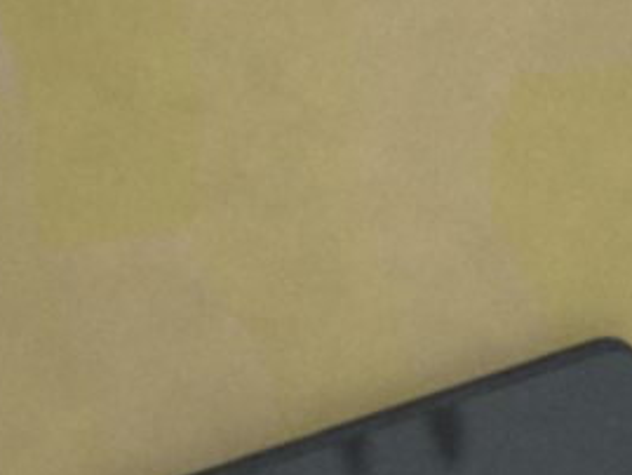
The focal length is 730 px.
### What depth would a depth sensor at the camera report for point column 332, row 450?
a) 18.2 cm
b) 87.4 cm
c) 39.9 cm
a)

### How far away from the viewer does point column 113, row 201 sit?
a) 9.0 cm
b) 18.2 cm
b)

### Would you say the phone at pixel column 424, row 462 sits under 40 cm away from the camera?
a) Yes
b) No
a)

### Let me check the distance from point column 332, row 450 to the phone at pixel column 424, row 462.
2.3 cm.

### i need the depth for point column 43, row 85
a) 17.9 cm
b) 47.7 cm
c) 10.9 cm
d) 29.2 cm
a)

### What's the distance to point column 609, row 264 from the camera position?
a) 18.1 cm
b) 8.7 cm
a)

